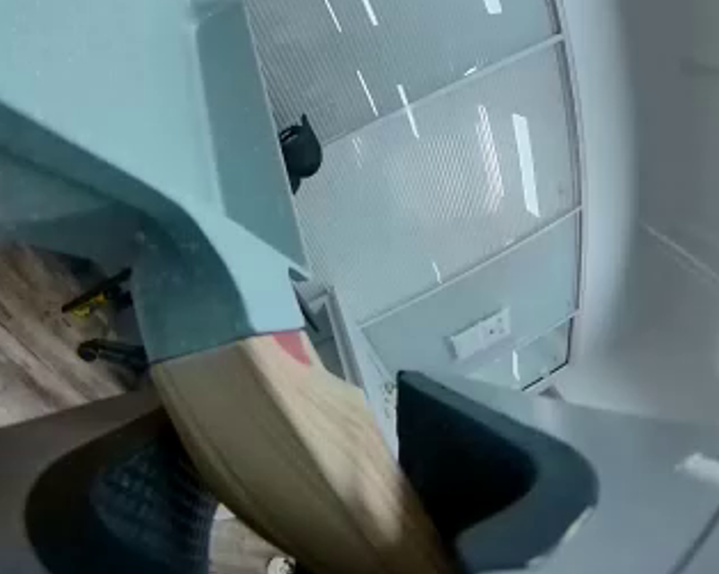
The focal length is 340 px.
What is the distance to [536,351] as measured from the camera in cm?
310.3

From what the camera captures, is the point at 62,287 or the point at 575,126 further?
the point at 575,126

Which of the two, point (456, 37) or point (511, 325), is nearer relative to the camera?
point (456, 37)

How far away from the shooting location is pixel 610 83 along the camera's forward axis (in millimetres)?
1586

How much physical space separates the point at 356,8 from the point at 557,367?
12.379ft

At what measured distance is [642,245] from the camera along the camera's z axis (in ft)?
8.563

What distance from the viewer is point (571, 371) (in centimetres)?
359.6

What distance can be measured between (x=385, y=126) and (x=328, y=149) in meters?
0.278

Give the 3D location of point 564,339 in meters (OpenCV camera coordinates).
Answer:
(1.967, 0.560, 3.173)

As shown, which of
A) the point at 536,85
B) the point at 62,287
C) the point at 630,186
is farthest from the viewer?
the point at 630,186

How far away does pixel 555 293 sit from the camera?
2.592 metres

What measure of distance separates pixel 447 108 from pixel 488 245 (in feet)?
2.996

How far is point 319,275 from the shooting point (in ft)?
5.988

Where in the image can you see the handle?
(310, 474)

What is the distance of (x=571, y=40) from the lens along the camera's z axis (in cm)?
134.8

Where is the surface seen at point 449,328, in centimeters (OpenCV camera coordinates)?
(62.7, 29.5, 242.3)

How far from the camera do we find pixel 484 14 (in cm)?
120.2

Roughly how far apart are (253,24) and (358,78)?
0.482 metres
